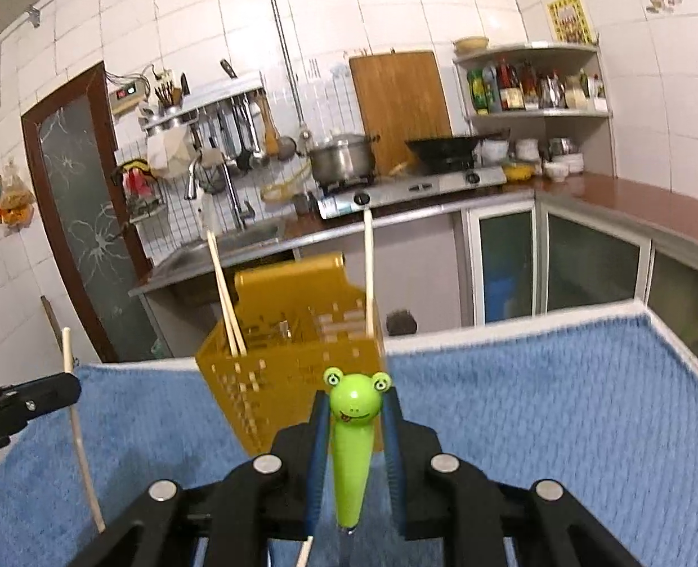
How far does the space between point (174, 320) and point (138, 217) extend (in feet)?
1.777

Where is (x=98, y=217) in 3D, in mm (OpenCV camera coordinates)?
(-1344, -380, 1492)

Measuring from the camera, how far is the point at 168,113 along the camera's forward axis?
1298 mm

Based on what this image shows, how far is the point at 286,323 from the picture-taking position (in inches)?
13.03

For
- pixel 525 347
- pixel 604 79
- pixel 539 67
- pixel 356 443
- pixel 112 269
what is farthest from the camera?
pixel 112 269

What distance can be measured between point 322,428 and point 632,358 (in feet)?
1.334

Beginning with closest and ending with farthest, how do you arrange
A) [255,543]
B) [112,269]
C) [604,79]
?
1. [255,543]
2. [604,79]
3. [112,269]

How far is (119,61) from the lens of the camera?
1205mm

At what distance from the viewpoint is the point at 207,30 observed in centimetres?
125.0

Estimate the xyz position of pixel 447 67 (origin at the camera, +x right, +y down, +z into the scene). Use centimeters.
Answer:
(49.4, -111.8, 148.2)

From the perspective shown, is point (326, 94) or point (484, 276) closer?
point (484, 276)

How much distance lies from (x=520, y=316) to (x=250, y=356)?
1377mm

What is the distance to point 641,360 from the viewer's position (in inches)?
11.58

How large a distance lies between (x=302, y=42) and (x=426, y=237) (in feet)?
3.650

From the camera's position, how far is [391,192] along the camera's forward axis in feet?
3.801

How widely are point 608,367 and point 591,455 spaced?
132 millimetres

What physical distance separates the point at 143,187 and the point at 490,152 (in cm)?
167.0

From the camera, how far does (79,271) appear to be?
1568 mm

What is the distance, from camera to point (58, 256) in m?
1.501

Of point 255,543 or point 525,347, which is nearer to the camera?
point 255,543

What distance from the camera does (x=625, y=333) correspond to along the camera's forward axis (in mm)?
345

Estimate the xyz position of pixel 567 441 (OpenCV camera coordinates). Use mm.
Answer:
(199, 139, 245)

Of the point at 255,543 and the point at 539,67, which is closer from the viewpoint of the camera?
the point at 255,543
